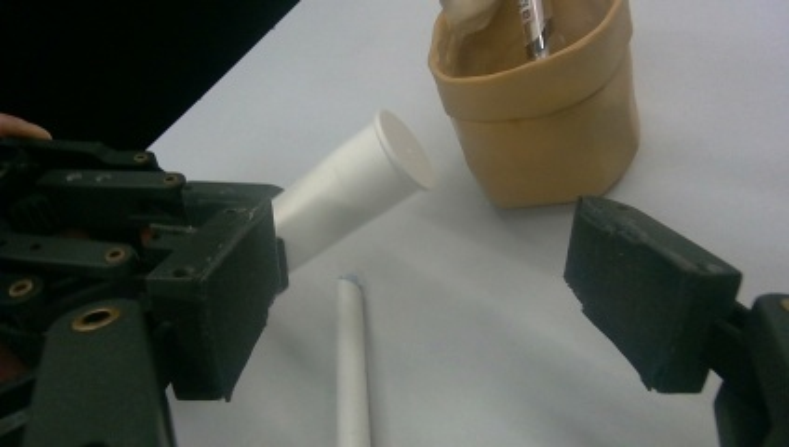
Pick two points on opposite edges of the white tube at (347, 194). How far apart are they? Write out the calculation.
Actual size ≈ 2.1 cm
Endpoints: (325, 158), (364, 222)
Size in pixels = √((364 - 325)² + (222 - 158)²) = 75 px
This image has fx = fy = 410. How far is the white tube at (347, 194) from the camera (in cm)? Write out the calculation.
Distance = focal length · actual size / size in pixels = 410 · 2.1 / 75 = 11.5 cm
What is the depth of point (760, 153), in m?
0.152
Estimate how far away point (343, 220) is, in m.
0.119
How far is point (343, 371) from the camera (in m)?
0.168
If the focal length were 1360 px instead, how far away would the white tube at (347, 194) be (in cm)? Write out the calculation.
Distance = focal length · actual size / size in pixels = 1360 · 2.1 / 75 = 38.1 cm
